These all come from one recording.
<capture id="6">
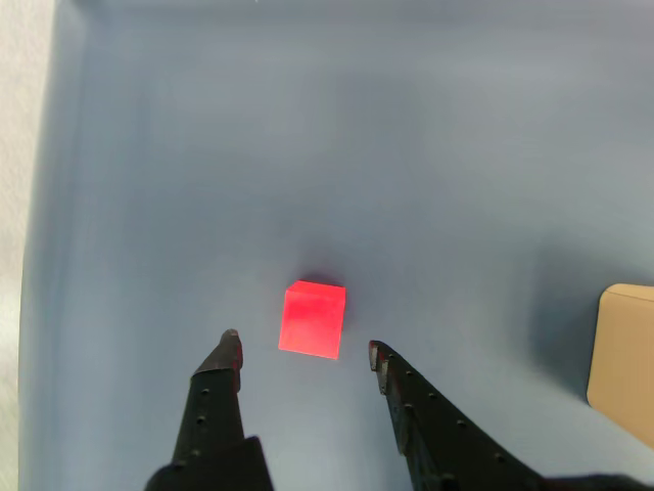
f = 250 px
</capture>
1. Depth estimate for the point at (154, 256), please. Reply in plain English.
About 18.2 cm.
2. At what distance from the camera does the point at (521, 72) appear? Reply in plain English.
The camera is 16.3 cm from the point at (521, 72).
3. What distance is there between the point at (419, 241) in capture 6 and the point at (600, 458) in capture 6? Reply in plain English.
Around 20.0 cm.
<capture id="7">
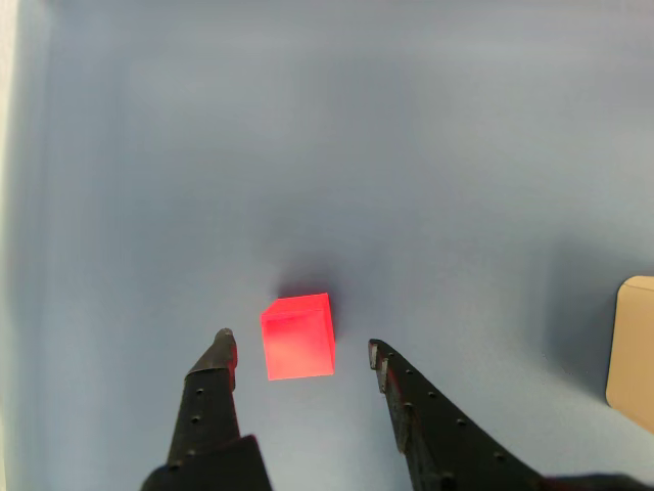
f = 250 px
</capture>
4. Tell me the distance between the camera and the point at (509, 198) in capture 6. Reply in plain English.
That's 17.0 cm.
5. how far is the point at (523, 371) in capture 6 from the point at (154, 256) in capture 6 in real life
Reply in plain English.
Looks like 27.3 cm.
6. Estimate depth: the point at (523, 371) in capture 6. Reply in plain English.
Its depth is about 17.4 cm.
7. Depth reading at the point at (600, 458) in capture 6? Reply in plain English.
The point at (600, 458) in capture 6 sits about 16.9 cm away.
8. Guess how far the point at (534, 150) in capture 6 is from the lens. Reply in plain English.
I'd estimate 16.7 cm.
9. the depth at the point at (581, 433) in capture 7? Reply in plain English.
Depth: 17.2 cm.
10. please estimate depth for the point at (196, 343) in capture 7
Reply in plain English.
The camera is 16.8 cm from the point at (196, 343) in capture 7.
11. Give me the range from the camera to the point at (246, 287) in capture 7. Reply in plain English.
Estimated at 16.8 cm.
